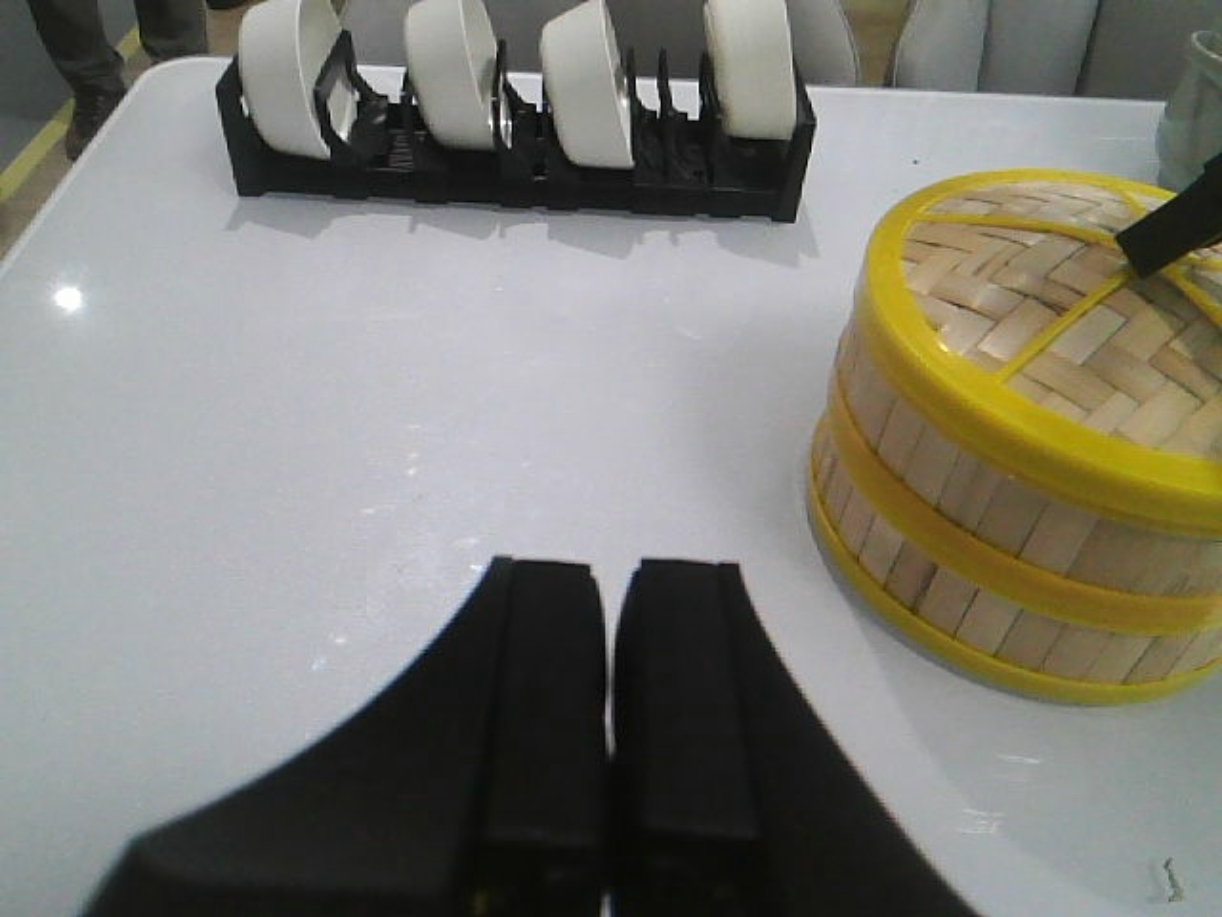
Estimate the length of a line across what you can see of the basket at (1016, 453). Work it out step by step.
Real size ≈ 24.2 cm
Edges: (1015, 172), (1015, 688)
Size in pixels = 688 − 172 = 516 px
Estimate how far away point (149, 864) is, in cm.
6.1
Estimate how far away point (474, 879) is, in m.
0.069
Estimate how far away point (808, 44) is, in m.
0.866
